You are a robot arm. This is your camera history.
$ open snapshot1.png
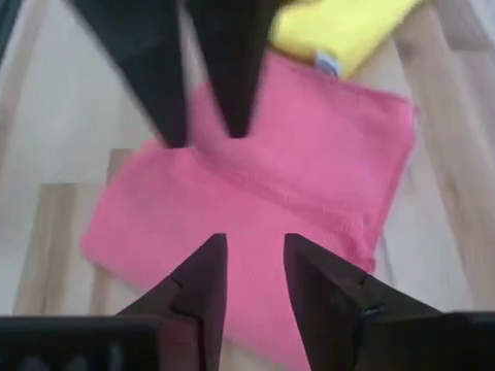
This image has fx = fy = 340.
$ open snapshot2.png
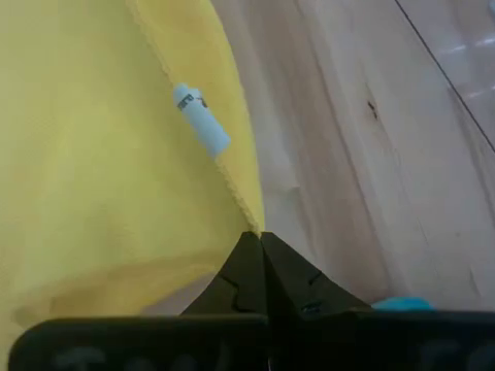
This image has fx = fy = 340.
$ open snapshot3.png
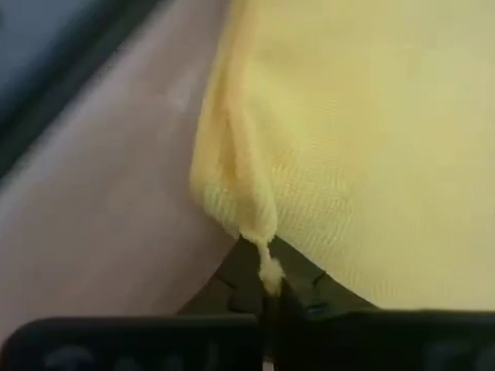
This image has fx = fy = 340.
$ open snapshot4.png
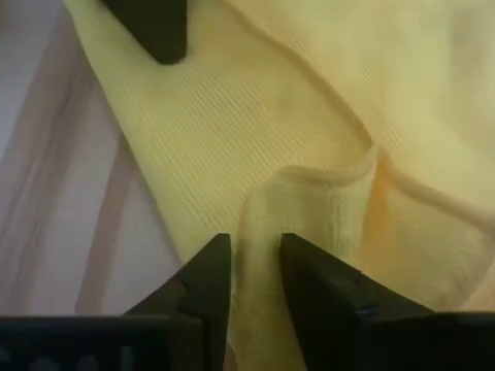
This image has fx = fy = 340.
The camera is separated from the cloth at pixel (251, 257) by 4.6 inches.
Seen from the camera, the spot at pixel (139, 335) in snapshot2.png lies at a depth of 1.4 inches.
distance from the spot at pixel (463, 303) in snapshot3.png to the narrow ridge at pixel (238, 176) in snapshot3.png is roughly 3.8 inches
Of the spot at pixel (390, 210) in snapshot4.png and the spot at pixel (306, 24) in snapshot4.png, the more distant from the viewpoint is the spot at pixel (306, 24) in snapshot4.png.
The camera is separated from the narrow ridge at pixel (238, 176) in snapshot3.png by 4.2 inches.
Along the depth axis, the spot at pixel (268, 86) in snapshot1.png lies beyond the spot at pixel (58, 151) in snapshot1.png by 1.3 inches.
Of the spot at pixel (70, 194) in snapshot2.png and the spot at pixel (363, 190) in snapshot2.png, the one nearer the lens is the spot at pixel (70, 194) in snapshot2.png.
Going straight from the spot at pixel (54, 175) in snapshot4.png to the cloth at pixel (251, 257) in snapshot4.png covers 3.2 inches.
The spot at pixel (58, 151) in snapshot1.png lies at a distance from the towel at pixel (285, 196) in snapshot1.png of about 6.2 inches.
